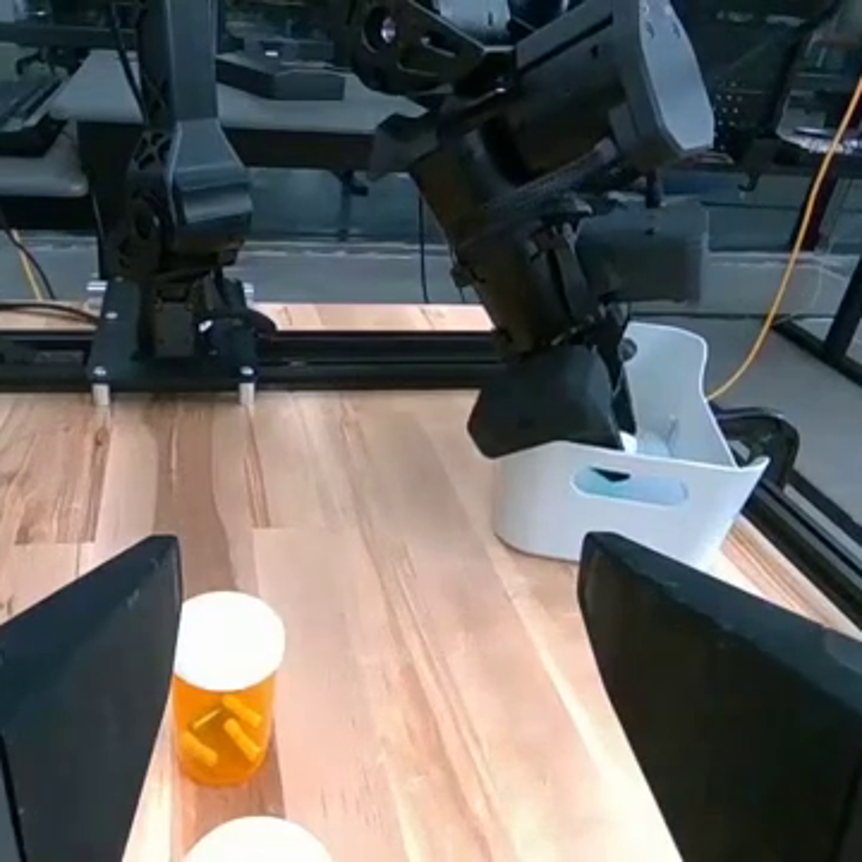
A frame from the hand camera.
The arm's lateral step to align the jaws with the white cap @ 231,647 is 4 cm to the left.
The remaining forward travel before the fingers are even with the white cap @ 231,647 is 15 cm.
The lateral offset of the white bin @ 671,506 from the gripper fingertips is 18 cm to the right.
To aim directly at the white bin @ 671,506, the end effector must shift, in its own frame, down.
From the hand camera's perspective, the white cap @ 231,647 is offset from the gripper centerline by 12 cm down.
